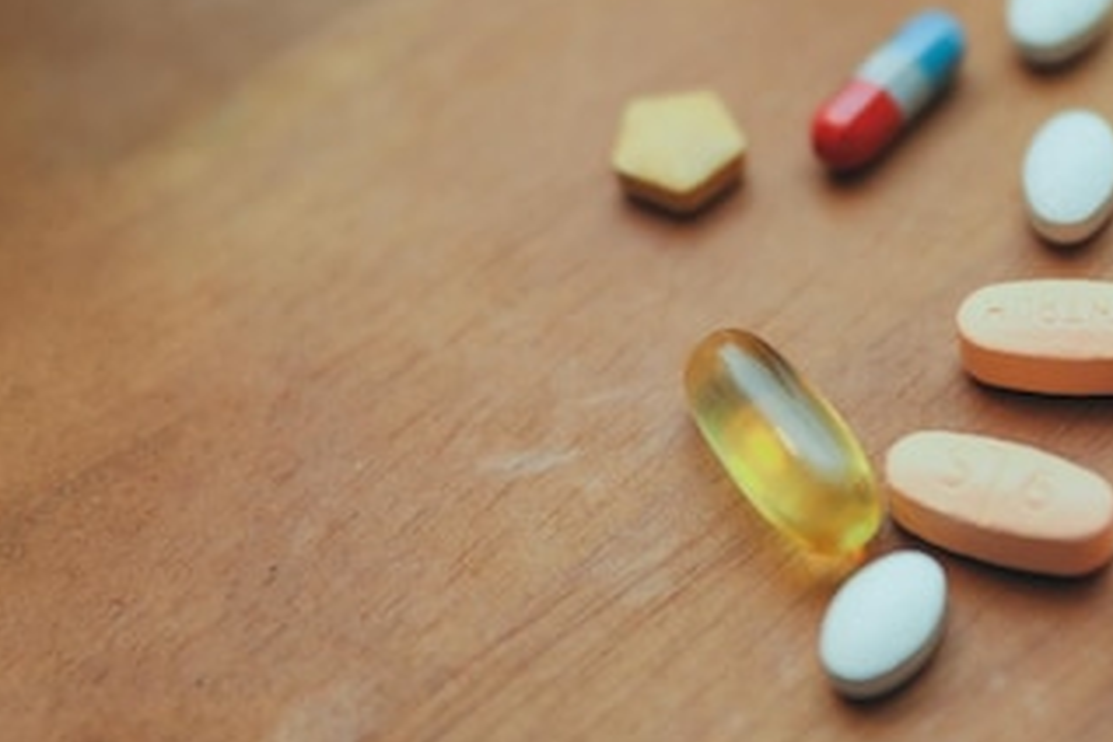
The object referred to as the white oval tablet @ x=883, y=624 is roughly 13 mm long.
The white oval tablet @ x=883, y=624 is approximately 9 mm in width.
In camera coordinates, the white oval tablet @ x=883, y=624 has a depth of 294 mm.
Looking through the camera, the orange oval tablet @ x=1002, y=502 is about 299 mm away.
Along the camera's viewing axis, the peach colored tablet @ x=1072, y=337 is 308 mm out.
